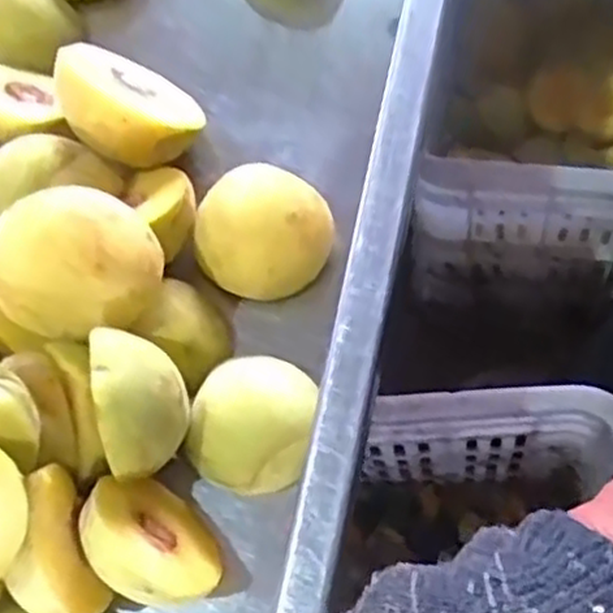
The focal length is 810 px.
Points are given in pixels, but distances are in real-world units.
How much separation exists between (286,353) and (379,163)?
0.328 feet

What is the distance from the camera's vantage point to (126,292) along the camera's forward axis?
358mm

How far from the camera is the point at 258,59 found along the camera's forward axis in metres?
0.478

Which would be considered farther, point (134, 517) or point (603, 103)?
point (603, 103)

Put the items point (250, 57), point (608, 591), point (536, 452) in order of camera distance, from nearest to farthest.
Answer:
point (608, 591) → point (250, 57) → point (536, 452)

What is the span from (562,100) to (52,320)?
0.543 m

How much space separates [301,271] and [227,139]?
3.93 inches

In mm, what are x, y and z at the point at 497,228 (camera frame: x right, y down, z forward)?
(157, -63, 654)

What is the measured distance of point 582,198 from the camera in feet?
1.878

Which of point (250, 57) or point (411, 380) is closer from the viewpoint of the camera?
point (250, 57)

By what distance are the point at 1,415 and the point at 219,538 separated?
0.109 metres

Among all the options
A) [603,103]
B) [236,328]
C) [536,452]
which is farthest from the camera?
[603,103]

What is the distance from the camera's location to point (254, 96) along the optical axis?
46.2cm

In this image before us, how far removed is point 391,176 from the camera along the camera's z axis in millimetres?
375

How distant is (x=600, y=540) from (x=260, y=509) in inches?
7.16

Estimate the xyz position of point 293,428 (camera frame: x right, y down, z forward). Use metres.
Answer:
(-0.005, 0.054, 0.356)

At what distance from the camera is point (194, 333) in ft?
1.271

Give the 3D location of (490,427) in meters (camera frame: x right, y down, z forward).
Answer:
(0.122, 0.080, 0.520)

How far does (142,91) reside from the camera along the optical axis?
1.397ft

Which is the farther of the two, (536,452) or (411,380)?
(411,380)

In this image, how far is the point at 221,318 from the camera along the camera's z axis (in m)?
0.404

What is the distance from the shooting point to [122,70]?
433 millimetres

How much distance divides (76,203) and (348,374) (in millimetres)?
133
